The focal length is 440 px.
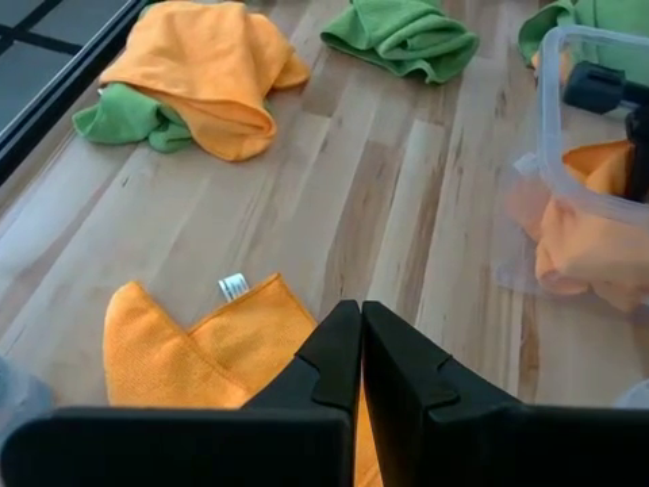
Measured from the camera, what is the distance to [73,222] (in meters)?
0.399

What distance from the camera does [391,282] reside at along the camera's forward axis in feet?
1.268

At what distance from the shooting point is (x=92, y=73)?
1.628 feet

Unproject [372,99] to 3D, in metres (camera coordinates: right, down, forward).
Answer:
(0.056, -0.168, 0.511)

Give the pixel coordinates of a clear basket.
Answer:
(560,149)

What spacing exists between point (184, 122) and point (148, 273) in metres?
0.161

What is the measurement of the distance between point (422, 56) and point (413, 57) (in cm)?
1.1

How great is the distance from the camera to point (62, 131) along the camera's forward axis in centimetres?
45.6

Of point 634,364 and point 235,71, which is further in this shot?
point 235,71

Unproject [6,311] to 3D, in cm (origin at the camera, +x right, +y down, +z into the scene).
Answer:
(-25.9, 5.6, 35.2)

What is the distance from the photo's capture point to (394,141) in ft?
1.565

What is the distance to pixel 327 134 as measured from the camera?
0.476 metres

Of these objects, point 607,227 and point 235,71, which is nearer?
point 607,227

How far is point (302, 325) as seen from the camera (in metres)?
0.356

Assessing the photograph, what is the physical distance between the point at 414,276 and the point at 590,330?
0.511ft

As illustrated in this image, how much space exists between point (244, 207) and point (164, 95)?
0.138 meters

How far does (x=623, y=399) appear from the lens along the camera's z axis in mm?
343
